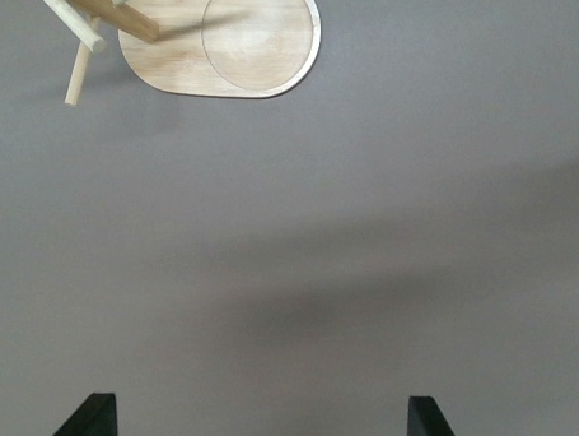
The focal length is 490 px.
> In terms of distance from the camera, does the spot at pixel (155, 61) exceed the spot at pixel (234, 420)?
No.
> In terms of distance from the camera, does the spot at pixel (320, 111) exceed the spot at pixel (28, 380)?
No.
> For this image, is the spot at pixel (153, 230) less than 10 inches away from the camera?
No.
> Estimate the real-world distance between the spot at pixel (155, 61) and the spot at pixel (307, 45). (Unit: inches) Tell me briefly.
approx 6.5 inches
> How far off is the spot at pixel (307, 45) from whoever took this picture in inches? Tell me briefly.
It's roughly 20.6 inches from the lens.
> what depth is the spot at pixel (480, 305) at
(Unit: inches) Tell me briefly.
I'd say 22.5 inches.
